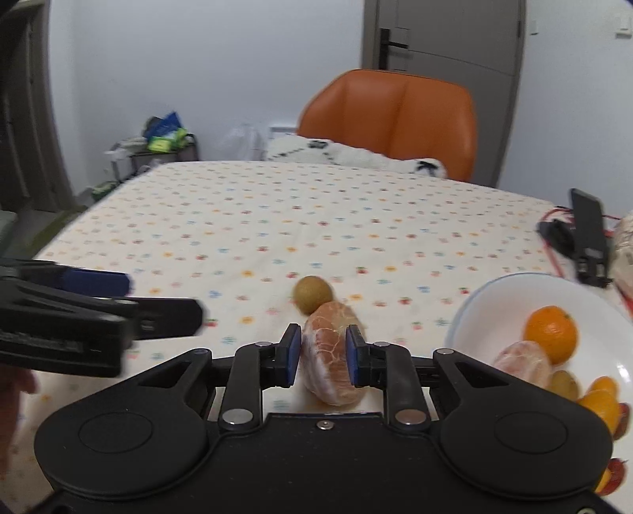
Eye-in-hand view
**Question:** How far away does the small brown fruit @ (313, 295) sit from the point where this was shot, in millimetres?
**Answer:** ~191 millimetres

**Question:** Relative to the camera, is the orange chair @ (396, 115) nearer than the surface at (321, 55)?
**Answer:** yep

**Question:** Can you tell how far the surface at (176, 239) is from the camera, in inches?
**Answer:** ~10.7 inches

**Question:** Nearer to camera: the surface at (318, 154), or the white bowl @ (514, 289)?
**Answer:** the white bowl @ (514, 289)

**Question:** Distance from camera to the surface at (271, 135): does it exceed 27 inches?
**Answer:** yep

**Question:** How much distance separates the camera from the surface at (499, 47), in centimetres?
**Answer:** ~106.0 centimetres

